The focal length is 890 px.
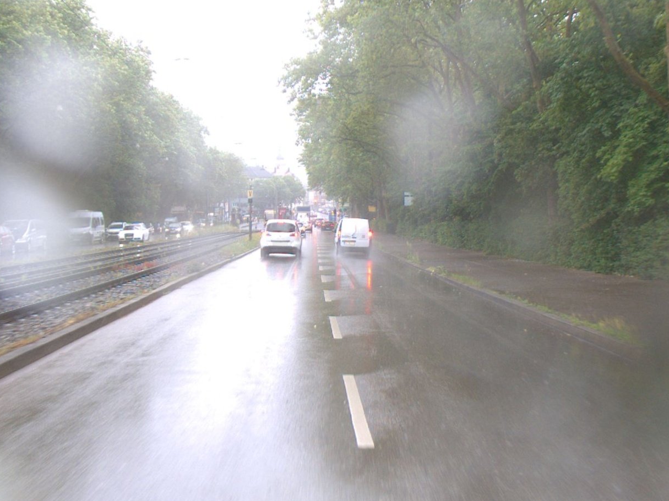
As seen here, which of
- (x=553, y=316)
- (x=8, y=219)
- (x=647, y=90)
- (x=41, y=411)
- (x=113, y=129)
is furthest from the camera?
(x=113, y=129)

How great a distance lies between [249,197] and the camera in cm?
5408

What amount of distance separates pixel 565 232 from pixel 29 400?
23864mm

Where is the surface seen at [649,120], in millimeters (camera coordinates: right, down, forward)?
(7851, -3101, 21907)

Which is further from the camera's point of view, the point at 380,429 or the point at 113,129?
the point at 113,129

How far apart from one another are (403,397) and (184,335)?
5.15m

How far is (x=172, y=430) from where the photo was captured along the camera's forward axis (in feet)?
22.0

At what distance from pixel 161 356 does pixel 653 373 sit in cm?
570

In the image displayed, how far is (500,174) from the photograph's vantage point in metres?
38.0

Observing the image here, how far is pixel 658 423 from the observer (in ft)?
23.3

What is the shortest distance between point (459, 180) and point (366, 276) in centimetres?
630

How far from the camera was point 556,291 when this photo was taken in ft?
63.2

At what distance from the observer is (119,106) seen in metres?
77.5

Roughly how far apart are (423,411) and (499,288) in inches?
540

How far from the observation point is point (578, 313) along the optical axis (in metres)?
14.4

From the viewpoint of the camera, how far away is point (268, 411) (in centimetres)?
728

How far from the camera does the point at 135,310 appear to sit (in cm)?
1518

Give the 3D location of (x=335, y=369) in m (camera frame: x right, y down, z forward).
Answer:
(0.01, 1.21, 9.55)

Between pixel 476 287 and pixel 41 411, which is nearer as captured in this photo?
pixel 41 411

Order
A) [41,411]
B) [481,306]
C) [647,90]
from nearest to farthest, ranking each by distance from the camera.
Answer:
[41,411] < [481,306] < [647,90]

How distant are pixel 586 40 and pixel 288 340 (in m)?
14.9

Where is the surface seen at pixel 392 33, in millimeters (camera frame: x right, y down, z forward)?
(2296, -8211, 35006)
